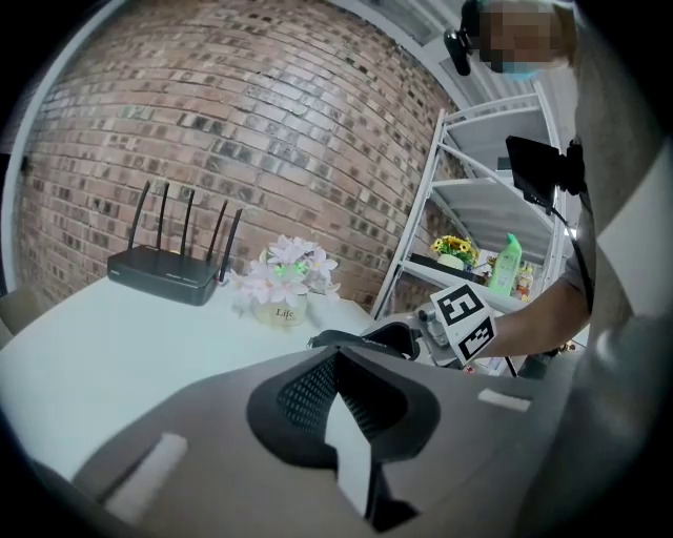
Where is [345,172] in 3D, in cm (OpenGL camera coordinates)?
(3.8, 37.1, -56.3)

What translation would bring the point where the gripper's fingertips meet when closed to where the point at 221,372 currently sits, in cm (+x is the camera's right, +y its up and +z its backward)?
(-16.9, -9.5, -6.1)

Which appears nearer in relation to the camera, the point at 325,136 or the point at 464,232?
the point at 325,136

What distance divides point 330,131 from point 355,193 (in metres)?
0.264

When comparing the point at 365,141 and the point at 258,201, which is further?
the point at 365,141

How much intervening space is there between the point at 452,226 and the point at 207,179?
1.334 m

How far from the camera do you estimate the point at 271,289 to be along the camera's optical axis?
0.265 m

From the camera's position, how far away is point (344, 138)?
1.705ft

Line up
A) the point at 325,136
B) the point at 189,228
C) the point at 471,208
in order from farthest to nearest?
the point at 471,208 → the point at 325,136 → the point at 189,228

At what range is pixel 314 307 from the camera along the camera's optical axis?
51.3cm

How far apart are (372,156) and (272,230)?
1.692ft

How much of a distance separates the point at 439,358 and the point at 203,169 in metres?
0.734

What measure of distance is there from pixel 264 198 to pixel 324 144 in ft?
0.981

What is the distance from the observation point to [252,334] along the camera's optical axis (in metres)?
0.277

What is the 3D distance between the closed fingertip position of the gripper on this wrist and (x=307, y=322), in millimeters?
323

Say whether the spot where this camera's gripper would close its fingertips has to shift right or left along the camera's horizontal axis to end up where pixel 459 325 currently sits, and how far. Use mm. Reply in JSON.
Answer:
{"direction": "right", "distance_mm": 142}

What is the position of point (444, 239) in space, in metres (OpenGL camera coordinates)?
(0.482, 0.128, -0.618)

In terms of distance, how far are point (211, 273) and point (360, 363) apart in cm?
41.3

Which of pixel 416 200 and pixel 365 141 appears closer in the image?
pixel 365 141

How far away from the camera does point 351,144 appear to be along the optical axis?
53.8 cm

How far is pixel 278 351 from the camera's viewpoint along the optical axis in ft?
0.865

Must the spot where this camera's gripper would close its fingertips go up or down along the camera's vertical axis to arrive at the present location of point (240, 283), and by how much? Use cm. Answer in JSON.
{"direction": "up", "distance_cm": 2.4}

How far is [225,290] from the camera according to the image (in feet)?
1.237

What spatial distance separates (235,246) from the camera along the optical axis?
48.1cm

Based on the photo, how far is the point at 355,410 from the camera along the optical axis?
78 mm

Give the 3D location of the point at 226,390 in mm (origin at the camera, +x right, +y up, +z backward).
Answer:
(-44, -49, -47)

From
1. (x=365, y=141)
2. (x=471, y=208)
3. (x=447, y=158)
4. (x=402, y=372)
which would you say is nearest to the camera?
(x=402, y=372)
